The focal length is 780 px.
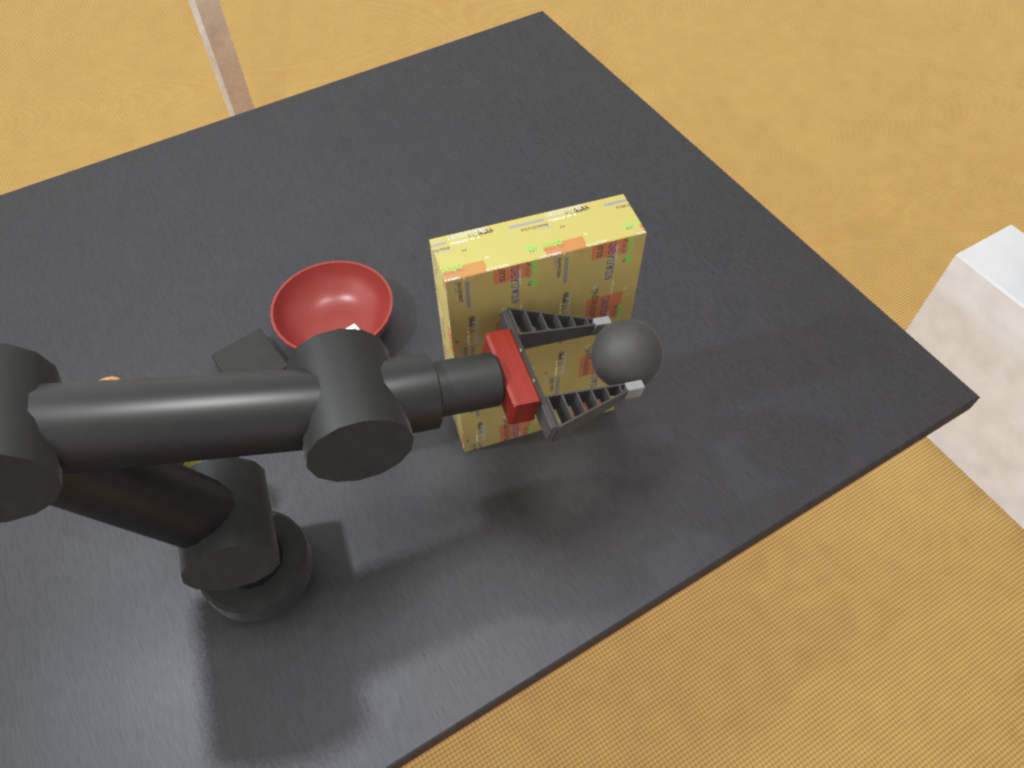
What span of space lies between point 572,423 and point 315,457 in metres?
0.21

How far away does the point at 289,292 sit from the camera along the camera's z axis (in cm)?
100.2

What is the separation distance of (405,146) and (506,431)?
0.56 metres

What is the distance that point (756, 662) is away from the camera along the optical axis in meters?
1.64

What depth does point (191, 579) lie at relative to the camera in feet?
2.29

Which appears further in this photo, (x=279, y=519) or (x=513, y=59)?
(x=513, y=59)

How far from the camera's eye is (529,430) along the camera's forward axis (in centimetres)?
91.5

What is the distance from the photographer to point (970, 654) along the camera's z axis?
1.64 m

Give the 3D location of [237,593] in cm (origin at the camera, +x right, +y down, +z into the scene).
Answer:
(-27.5, 21.0, 77.8)

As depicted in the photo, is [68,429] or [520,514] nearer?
[68,429]

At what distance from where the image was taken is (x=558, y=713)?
1581 millimetres

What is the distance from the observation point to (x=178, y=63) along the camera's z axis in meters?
2.87

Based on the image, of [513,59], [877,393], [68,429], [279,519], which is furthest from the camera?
[513,59]

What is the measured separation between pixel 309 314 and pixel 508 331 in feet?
1.38

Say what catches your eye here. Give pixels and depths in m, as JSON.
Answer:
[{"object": "ball", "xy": [627, 352], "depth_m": 0.690}]

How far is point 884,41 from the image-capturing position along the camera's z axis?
291.9 centimetres

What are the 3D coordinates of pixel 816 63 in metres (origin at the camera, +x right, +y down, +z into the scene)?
(1.113, -1.171, 2.843)

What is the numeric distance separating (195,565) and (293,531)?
14.4 centimetres
